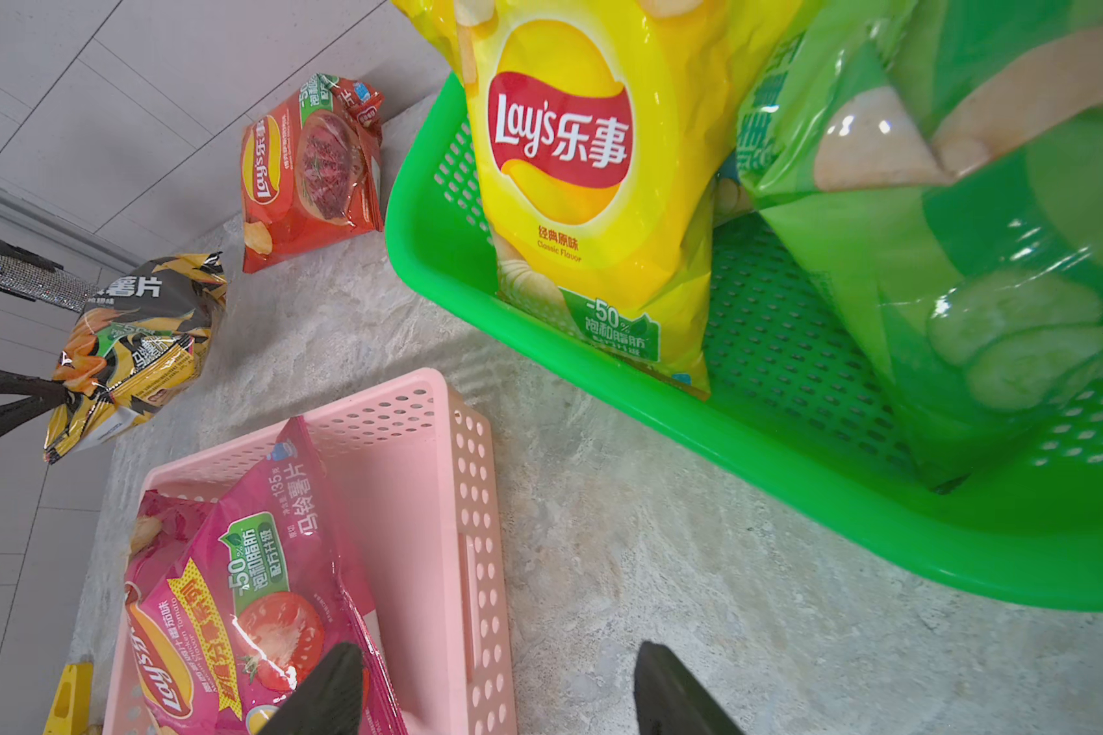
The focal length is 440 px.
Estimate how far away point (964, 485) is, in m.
0.192
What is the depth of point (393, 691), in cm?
31.4
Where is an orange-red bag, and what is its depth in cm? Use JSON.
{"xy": [310, 147], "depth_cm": 40.4}
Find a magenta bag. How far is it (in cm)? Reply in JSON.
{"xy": [263, 593], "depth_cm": 27.4}
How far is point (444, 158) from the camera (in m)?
0.299
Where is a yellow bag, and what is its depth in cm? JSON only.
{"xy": [605, 87], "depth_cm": 16.4}
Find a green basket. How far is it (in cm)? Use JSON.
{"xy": [835, 442], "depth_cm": 22.5}
